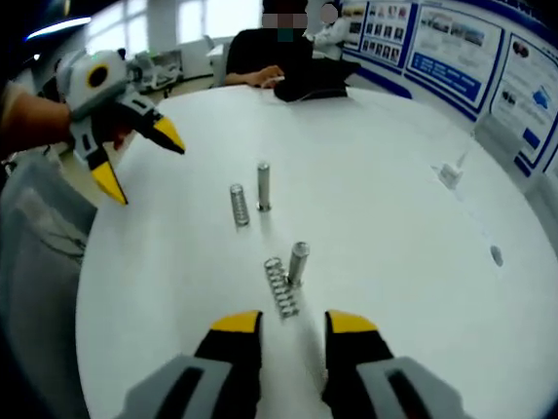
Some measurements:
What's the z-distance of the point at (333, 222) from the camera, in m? Roughly 0.218 meters
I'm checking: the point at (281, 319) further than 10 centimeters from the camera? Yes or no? Yes
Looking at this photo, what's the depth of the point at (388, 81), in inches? Roughly 85.8 inches
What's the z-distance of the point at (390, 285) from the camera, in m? Roughly 0.170 meters
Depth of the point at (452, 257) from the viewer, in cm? Roughly 18.7 centimeters
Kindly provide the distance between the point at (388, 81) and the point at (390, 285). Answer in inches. Roughly 121.9 inches
